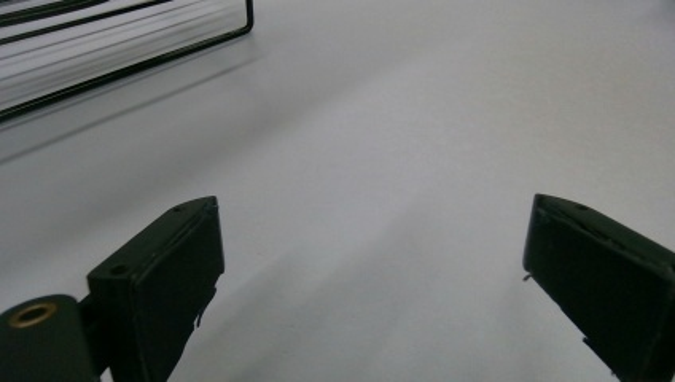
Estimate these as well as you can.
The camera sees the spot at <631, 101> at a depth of 8.2 inches.
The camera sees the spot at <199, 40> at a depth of 8.0 inches.
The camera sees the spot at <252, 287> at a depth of 4.8 inches.
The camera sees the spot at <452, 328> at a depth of 4.7 inches.
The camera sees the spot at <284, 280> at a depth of 4.9 inches.
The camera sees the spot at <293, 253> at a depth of 5.1 inches.
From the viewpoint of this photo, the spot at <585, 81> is 8.5 inches away.
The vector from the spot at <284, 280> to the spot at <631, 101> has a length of 9.1 inches.
